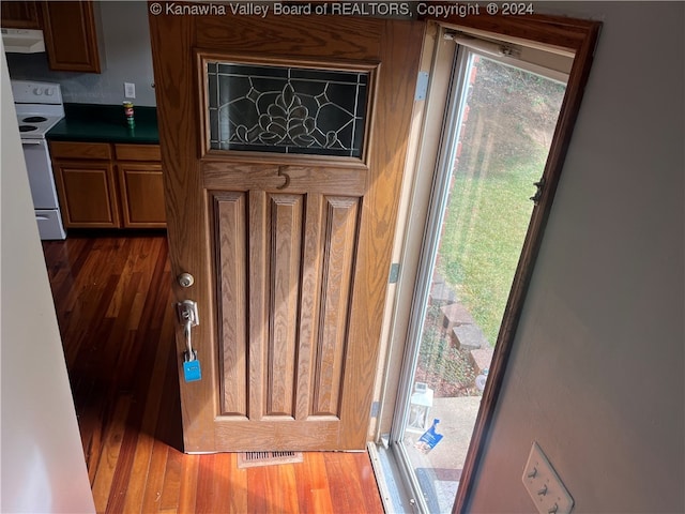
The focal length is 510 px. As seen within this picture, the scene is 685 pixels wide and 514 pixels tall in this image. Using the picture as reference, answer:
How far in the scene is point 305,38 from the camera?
1.60m

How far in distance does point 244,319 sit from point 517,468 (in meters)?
1.23

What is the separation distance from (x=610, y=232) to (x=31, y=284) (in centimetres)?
124

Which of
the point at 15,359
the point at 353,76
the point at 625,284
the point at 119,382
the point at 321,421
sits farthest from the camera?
the point at 119,382

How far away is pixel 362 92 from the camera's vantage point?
1.72m

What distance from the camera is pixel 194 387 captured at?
7.26 feet

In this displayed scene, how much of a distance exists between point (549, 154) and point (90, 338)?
2.91 m

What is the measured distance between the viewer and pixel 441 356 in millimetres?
2076

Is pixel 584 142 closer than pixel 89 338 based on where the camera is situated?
Yes

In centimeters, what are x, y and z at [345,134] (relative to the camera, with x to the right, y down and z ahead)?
(1, -43, 179)

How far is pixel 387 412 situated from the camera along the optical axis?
2.44 metres

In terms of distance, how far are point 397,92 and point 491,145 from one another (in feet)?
1.16

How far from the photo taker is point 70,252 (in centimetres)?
405

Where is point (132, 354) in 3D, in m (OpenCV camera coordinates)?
(-1.23, 0.57, 3.00)

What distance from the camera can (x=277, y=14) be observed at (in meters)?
1.56

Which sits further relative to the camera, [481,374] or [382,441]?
[382,441]

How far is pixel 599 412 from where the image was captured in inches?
35.3

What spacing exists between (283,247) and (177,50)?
2.46 feet

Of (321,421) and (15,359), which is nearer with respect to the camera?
(15,359)

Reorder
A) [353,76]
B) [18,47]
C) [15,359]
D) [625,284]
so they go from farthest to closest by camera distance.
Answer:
[18,47] → [353,76] → [15,359] → [625,284]

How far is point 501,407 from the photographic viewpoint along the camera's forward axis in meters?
1.24

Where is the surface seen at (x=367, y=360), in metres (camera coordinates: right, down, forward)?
(0.11, 0.44, 2.22)

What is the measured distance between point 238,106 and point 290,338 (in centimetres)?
95
